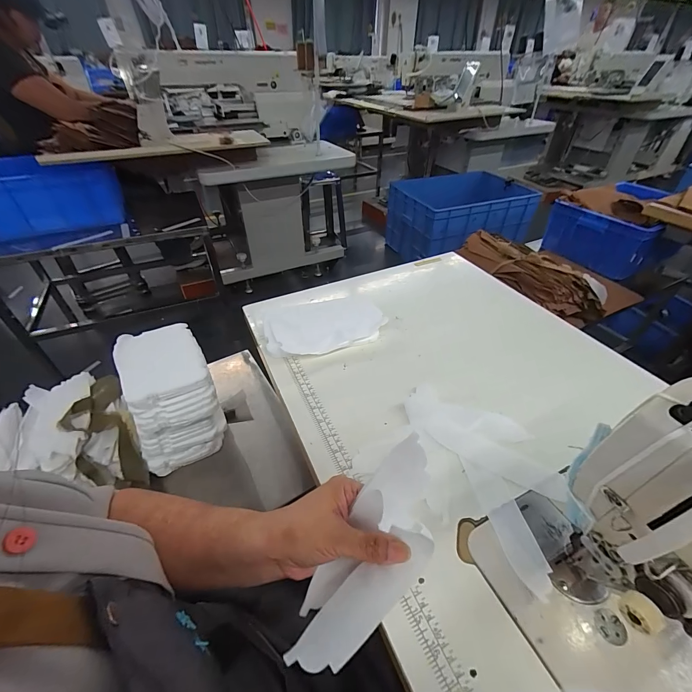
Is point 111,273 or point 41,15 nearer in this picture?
point 41,15

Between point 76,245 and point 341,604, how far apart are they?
1391 millimetres

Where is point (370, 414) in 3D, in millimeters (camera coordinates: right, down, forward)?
(35, 95, 455)

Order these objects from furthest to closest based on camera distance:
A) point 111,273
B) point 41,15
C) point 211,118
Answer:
1. point 111,273
2. point 211,118
3. point 41,15

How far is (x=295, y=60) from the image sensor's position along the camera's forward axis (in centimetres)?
142.3

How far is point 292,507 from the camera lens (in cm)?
28.9

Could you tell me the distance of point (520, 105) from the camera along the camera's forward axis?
6.900ft

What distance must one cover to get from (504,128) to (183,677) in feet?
9.093

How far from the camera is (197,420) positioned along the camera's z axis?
588 millimetres

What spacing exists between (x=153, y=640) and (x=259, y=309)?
0.505 m

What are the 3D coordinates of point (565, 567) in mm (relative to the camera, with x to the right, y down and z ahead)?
(215, 217, 319)

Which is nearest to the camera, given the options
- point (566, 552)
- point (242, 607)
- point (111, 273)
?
point (566, 552)

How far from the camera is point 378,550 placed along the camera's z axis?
0.258m

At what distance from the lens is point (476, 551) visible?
33.2cm

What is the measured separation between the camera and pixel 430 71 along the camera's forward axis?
6.776 ft

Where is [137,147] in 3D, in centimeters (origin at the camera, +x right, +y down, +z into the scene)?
(-71.7, -68.0, 112.1)

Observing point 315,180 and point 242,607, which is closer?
point 242,607

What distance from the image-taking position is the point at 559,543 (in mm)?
335

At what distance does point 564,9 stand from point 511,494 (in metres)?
2.520

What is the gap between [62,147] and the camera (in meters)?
1.036

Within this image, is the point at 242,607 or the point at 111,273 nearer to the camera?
the point at 242,607

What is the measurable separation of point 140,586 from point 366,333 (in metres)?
0.409

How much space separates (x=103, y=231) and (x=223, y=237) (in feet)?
3.709
